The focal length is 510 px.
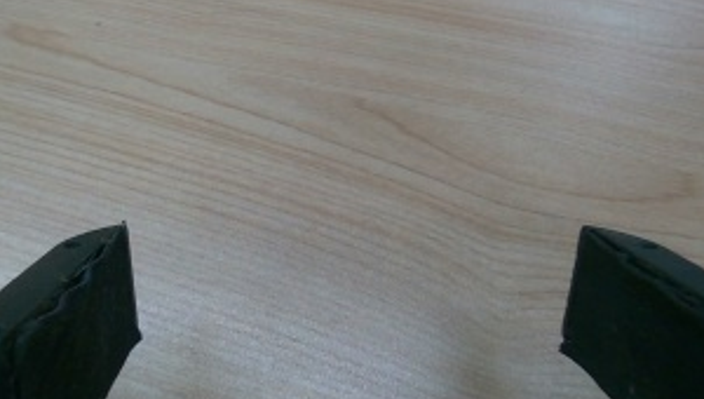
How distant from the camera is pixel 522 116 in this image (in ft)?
0.523

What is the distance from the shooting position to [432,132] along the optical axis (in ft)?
0.506

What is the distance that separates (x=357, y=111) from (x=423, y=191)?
1.27 inches

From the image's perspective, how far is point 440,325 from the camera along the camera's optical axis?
0.128 meters

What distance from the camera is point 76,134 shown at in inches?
5.66

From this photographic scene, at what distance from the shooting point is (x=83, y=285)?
70 mm

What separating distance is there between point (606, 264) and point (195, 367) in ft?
0.293

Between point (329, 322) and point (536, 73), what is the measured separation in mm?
103

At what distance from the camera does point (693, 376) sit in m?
0.070

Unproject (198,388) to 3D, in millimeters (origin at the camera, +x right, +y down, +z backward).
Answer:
(-36, 44, -115)

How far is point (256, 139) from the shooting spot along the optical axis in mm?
148

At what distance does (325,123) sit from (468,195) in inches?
1.82

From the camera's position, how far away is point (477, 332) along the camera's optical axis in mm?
128

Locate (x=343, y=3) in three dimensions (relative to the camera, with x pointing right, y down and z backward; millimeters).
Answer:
(-3, -66, -175)

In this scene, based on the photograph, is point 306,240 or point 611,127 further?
point 611,127

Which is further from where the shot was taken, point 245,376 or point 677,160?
point 677,160

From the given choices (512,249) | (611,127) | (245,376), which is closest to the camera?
(245,376)

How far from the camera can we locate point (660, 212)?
0.485ft

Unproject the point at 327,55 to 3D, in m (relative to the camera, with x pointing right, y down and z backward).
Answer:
(-0.008, -0.046, -0.165)

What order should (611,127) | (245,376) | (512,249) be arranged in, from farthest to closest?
(611,127), (512,249), (245,376)

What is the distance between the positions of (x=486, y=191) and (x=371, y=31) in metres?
0.066

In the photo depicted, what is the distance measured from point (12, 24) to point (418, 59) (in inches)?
5.28

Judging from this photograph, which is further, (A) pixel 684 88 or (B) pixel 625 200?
(A) pixel 684 88
